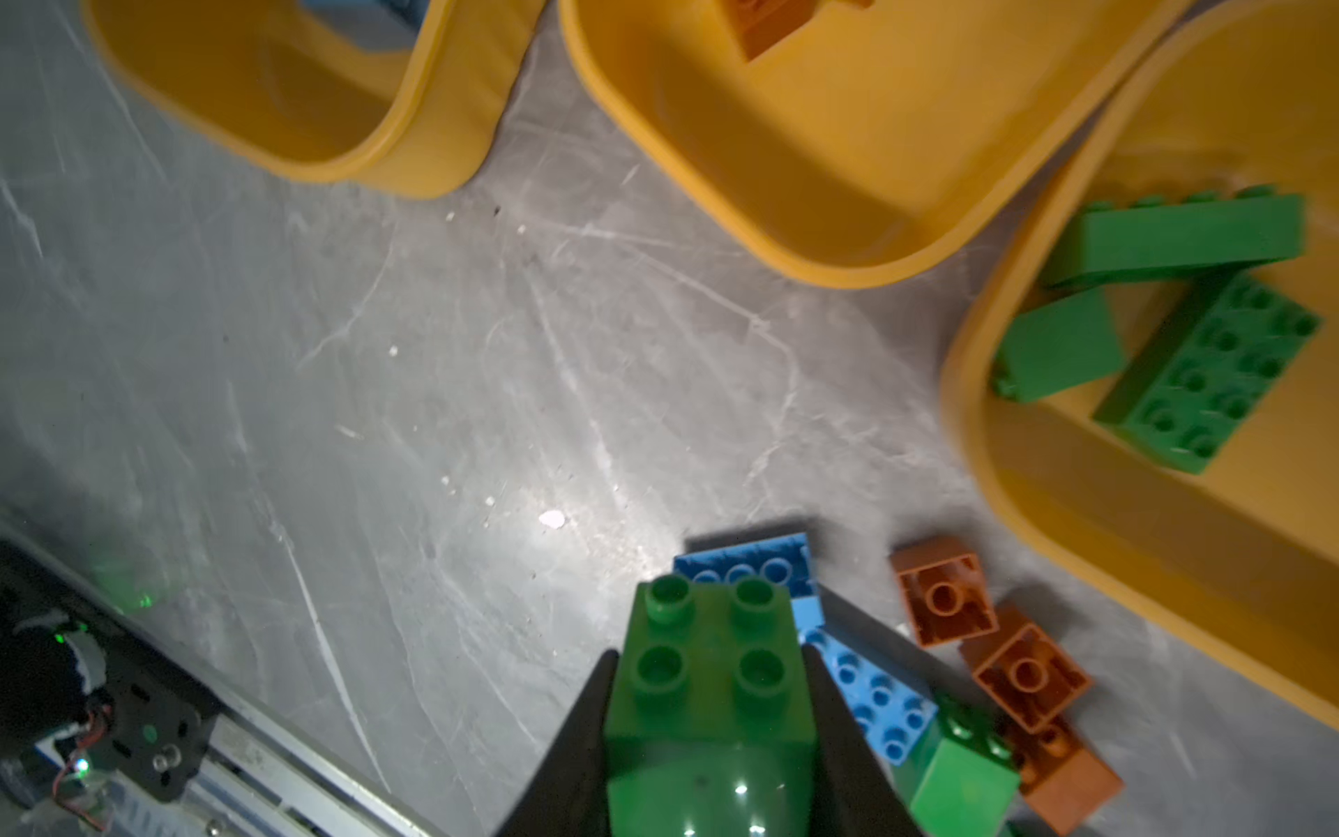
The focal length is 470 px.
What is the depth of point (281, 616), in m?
0.28
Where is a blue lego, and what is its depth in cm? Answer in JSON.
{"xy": [890, 702], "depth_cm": 19.8}
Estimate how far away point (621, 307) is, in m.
0.23
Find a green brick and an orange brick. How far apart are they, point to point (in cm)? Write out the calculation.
Green brick: pixel (708, 722), depth ≈ 6.9 cm
Orange brick: pixel (941, 579), depth ≈ 19.3 cm
Gap across the image ≈ 10.1 cm
Depth gap = 19.3 − 6.9 = 12.4 cm
Straight-line distance = √(gap across the image² + depth gap²) = √(10.1² + 12.4²) = 16.0 cm
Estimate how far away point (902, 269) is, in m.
0.14
